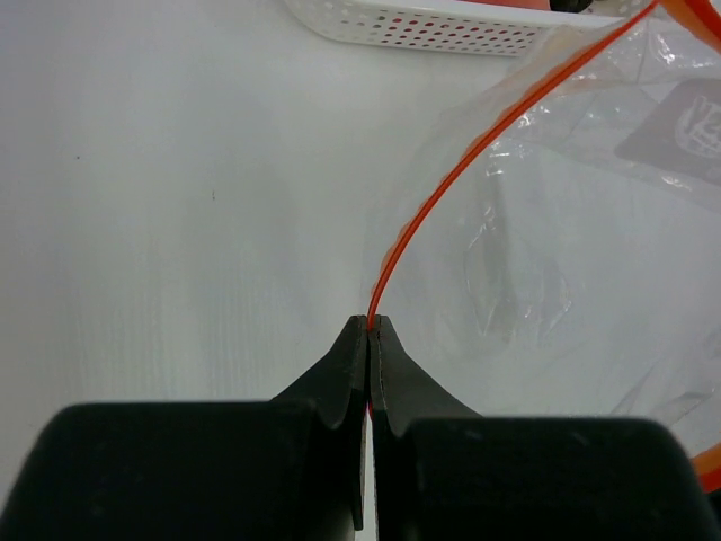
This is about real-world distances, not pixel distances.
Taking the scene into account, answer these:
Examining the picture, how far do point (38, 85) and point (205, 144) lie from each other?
4.15 inches

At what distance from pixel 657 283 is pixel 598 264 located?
0.223ft

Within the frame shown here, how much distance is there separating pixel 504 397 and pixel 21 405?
0.34 metres

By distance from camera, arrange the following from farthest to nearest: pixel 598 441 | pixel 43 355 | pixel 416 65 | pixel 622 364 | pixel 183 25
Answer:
pixel 622 364 > pixel 416 65 > pixel 183 25 > pixel 43 355 > pixel 598 441

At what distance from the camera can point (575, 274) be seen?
15.69 inches

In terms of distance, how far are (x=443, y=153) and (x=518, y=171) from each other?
88mm

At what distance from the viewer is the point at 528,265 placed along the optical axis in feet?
1.27

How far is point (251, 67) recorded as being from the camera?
0.31 m

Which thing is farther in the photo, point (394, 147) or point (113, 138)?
point (394, 147)

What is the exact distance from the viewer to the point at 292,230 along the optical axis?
313 millimetres

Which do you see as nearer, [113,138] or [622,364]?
[113,138]

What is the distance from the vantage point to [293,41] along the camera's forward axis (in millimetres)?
322

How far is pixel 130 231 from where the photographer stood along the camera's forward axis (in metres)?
0.28

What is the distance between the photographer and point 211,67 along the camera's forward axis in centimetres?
30.5

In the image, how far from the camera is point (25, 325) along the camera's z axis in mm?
265

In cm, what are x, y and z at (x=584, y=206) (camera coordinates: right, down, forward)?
(20.3, -6.0, 40.8)

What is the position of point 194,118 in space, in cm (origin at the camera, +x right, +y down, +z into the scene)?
(-11.8, -10.4, 30.0)

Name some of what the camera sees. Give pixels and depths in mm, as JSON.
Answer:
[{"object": "zip-top bag", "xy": [541, 259], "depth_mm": 390}]
